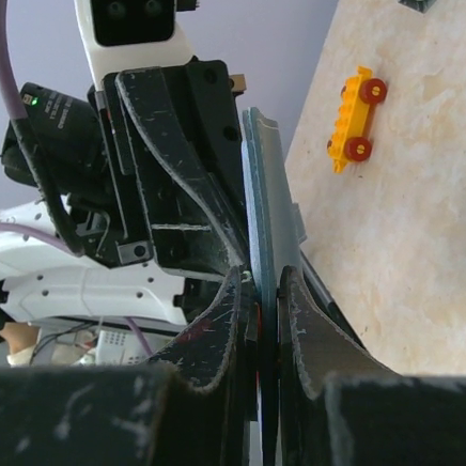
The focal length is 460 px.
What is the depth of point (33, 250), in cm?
39.6
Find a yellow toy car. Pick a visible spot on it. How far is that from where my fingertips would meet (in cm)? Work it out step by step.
Where the fingertips would meet: pixel (269, 276), depth ≈ 14.9 cm
Yellow toy car: pixel (364, 91), depth ≈ 49.5 cm
Forward = object depth − fingertip depth = 49.5 − 14.9 = 34.6 cm
Right of the fingertips ≈ 9.3 cm
Down from the fingertips ≈ -15.0 cm
Total distance = √(forward² + right² + down²) = √(34.6² + 9.3² + (-15.0)²) = 38.8 cm
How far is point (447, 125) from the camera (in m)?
0.39
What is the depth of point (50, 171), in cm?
28.3
